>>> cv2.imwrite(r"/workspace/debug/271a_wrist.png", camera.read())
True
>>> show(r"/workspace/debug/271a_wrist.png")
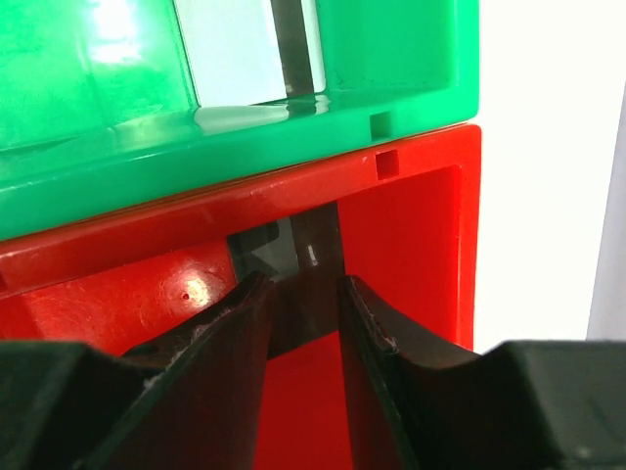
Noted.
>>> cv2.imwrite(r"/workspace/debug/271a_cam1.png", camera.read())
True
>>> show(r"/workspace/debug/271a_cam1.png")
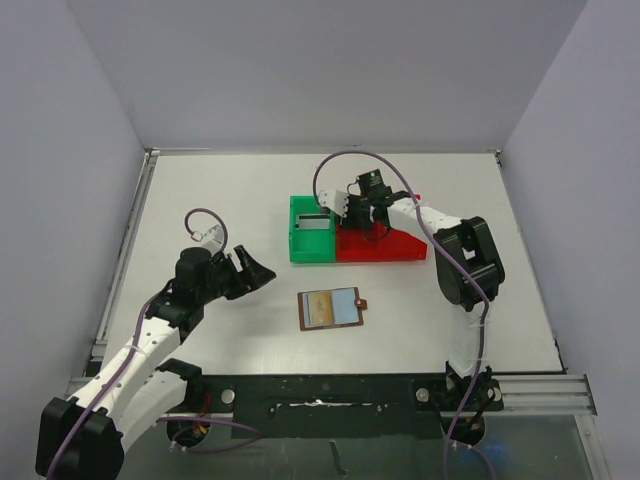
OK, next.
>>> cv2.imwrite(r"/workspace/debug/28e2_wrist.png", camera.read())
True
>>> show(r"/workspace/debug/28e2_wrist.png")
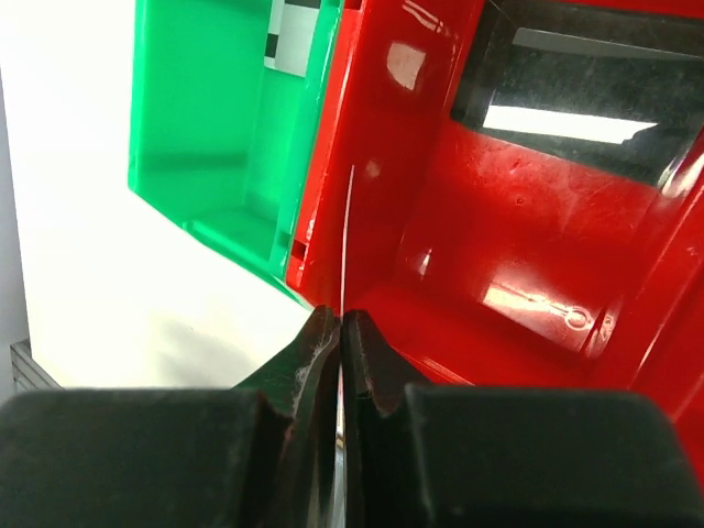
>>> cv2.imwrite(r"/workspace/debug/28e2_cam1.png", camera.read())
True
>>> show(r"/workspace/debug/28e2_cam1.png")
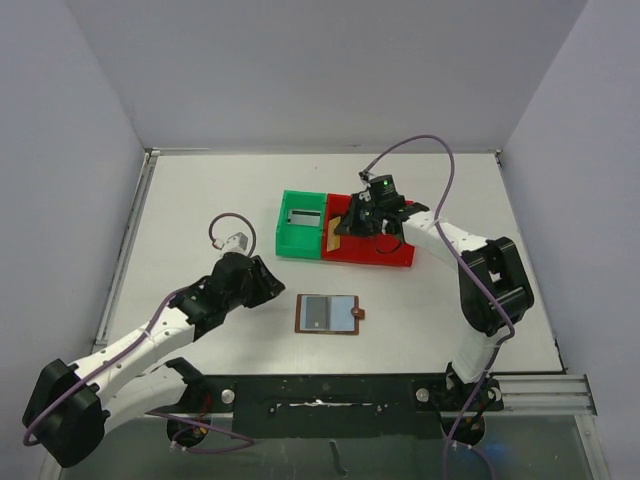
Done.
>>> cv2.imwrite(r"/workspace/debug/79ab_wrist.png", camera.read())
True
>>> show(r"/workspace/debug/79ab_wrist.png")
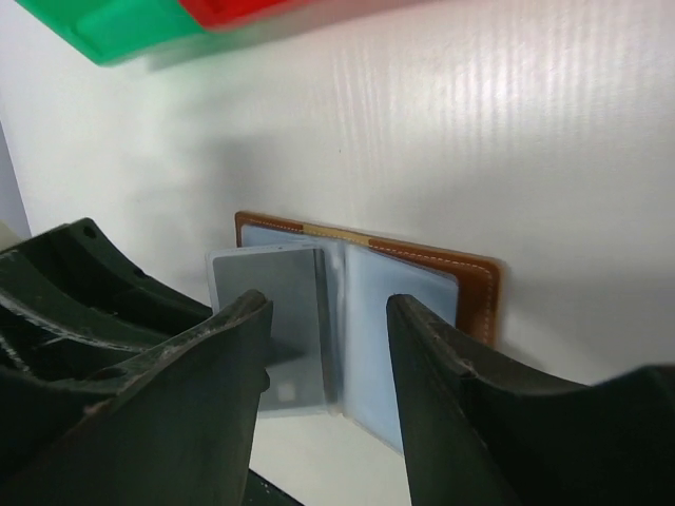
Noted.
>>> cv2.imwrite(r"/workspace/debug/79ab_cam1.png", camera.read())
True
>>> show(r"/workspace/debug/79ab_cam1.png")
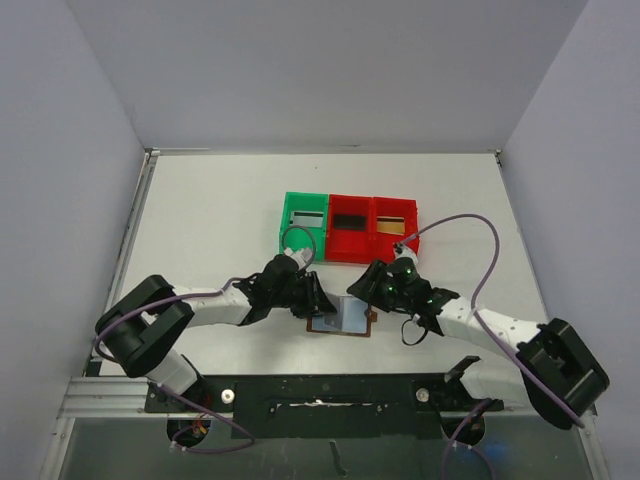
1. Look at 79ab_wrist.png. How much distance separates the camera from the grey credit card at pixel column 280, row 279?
204 millimeters
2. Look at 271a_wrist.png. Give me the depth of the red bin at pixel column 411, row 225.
129 millimeters
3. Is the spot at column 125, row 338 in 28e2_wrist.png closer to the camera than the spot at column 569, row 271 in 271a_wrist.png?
No
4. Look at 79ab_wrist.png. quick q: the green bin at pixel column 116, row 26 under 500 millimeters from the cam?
Yes
